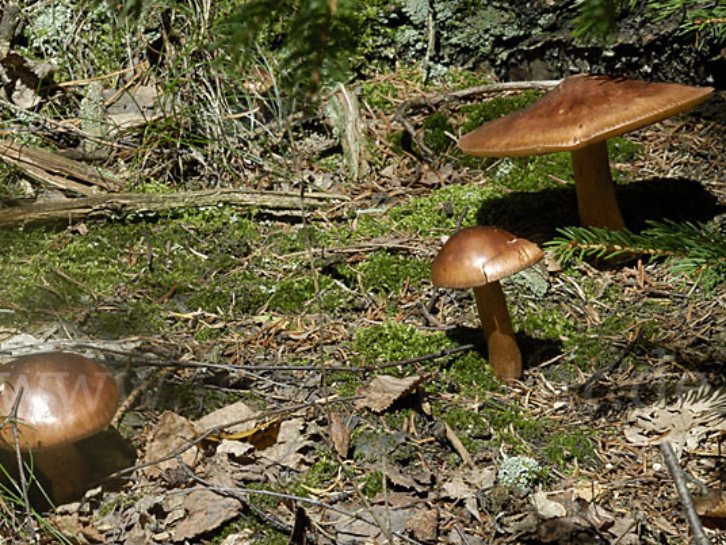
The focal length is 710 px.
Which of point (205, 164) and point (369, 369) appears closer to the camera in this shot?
point (369, 369)

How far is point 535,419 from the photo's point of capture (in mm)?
2799

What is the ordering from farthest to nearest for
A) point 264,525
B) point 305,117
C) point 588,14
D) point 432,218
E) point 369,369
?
1. point 305,117
2. point 432,218
3. point 369,369
4. point 264,525
5. point 588,14

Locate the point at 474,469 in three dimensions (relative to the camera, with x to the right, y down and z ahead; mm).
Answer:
(410, 725, 2602)

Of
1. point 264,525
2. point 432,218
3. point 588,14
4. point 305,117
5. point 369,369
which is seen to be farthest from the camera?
point 305,117

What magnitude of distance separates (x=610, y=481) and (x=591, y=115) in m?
1.57

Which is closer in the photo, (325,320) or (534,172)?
(325,320)

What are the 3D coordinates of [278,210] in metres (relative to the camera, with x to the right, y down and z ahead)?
(-0.49, -0.36, 4.07)

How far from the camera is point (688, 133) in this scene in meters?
4.19

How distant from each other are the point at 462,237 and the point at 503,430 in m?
0.76

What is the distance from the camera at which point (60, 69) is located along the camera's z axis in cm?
471

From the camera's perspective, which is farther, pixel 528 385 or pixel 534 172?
pixel 534 172

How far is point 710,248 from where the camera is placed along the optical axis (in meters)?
2.25

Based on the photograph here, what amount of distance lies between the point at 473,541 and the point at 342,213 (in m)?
2.17

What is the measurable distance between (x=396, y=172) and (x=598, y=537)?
2.62 m

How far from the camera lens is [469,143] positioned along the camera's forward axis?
3.46 m

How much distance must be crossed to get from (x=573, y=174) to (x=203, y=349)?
7.10ft

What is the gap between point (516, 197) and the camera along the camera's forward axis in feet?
13.0

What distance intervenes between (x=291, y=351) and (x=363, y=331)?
0.34 meters

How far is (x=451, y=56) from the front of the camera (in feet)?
16.2

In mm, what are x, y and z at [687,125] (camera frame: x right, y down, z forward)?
(1932, -876, 4241)

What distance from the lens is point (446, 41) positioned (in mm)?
4875

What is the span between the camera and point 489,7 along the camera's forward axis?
15.6 feet
